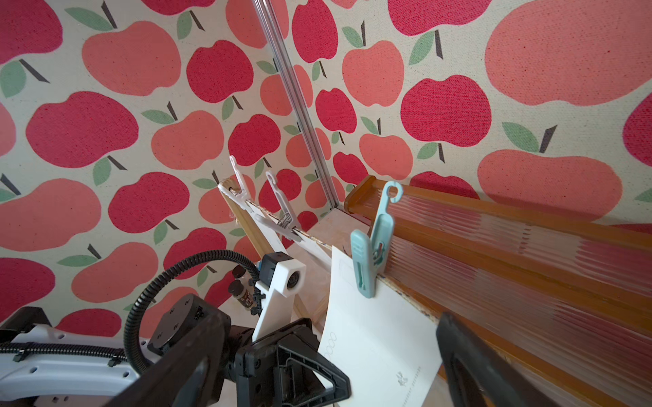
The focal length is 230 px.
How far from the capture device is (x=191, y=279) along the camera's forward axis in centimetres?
77.0

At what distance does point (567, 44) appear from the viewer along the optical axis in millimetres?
299

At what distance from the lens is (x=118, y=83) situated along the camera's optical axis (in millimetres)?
541

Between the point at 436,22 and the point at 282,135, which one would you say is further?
the point at 282,135

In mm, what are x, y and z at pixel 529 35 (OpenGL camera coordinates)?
(284, 211, -321)

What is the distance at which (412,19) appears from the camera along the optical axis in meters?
0.42

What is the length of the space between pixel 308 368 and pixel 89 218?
68.6 cm

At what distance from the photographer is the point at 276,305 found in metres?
0.26

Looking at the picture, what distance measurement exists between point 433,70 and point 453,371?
48.8 cm

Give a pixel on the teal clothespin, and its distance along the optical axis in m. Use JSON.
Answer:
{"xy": [370, 253], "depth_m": 0.142}

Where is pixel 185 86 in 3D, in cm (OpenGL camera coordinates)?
(-38.6, 27.9, -61.9)

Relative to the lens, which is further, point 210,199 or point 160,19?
point 210,199

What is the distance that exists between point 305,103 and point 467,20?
1.791ft

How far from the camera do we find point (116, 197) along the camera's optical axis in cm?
59.7

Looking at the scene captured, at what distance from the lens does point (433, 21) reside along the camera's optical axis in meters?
0.40

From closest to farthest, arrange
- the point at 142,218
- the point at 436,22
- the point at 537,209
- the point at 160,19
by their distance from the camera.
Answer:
the point at 436,22
the point at 537,209
the point at 160,19
the point at 142,218

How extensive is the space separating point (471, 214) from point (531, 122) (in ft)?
0.54

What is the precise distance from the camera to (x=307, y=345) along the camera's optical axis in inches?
9.24
